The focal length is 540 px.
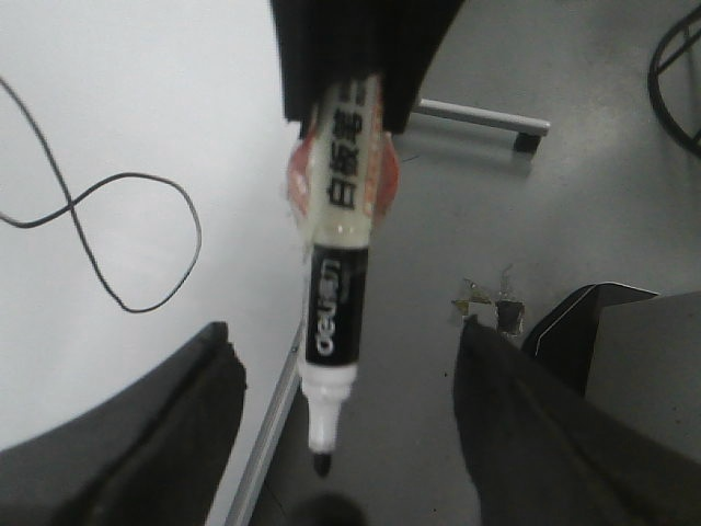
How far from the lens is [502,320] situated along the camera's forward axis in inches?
41.85

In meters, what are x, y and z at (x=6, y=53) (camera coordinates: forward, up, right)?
(0.265, 0.091, -0.169)

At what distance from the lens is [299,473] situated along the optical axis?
1003 mm

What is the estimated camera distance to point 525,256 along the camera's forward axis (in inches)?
43.79

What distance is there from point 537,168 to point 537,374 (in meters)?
1.177

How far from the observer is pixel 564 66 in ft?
4.258

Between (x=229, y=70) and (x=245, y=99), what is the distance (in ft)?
0.068

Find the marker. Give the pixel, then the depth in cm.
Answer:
(340, 275), 12.4 cm

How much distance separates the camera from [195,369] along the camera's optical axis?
0.095m

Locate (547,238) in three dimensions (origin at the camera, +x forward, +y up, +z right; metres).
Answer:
(1.123, 0.001, 0.407)

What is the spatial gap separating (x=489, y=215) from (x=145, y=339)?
952mm

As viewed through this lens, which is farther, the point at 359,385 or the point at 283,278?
the point at 359,385

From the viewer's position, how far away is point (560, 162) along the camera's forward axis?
1192 mm

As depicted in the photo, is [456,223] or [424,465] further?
[456,223]

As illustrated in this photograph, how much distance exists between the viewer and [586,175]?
1171 mm

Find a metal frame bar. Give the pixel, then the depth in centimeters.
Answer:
[482,118], 125.3 centimeters

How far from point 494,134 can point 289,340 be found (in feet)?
3.238

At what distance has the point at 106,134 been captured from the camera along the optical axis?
0.300 m

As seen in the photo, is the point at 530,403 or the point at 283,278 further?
the point at 283,278
